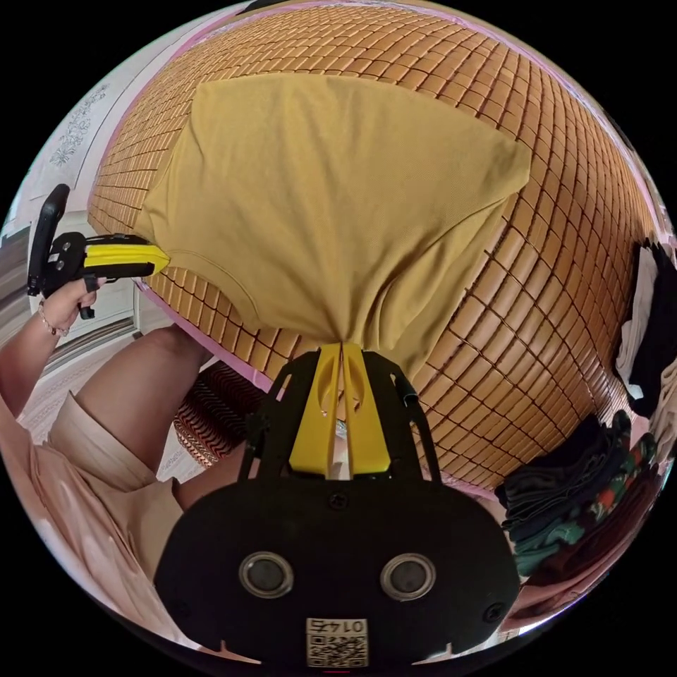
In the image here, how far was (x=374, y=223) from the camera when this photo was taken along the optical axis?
0.142 meters

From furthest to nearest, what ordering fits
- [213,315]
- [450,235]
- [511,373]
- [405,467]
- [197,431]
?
[197,431], [213,315], [511,373], [450,235], [405,467]

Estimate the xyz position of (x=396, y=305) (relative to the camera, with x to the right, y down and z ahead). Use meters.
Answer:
(0.050, -0.034, 0.160)

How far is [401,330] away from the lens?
6.75 inches

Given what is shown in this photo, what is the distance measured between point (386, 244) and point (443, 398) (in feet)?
0.553

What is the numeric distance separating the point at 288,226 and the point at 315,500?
190mm

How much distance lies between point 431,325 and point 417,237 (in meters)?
0.077

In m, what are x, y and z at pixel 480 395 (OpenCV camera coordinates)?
(0.161, 0.055, 0.185)

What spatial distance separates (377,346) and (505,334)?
0.136m

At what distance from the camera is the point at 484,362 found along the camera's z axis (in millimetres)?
173

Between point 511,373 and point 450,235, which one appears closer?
point 450,235

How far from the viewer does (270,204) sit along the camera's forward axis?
0.150m

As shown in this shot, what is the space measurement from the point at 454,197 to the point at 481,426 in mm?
246

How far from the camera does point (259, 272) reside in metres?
0.178

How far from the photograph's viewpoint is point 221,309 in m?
0.219

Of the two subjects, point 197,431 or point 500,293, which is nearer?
point 500,293

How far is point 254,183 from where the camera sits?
0.142m

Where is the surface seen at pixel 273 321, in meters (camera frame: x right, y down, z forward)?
(-0.065, -0.025, 0.199)

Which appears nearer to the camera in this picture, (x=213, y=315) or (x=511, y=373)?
(x=511, y=373)

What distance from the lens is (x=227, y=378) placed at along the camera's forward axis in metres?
0.487

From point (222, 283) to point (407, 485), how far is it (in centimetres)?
23.3

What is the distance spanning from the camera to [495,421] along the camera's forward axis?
0.189m

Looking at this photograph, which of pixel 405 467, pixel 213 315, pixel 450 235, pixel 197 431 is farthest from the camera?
pixel 197 431
